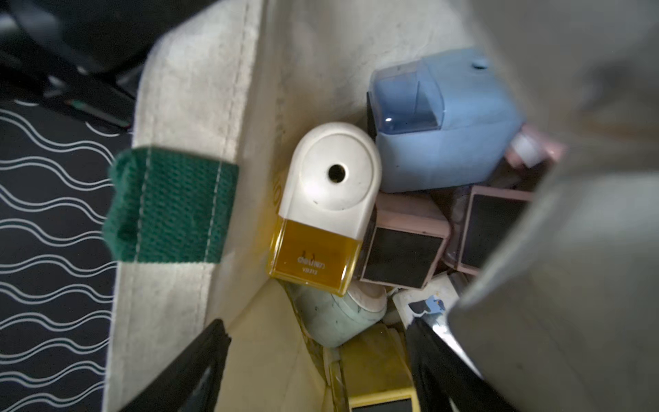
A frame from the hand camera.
**Question:** Suppose the arm on whichever side of the frame is closer handles the bag at (192, 107). Is that the left-side arm? Answer in JSON.
**Answer:** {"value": "yes"}

**Question:** If this photo were printed on thin paper, held up to a light and viewed from the back, on which side would the bag at (192, 107) be: right or left? Answer in JSON.
**Answer:** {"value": "right"}

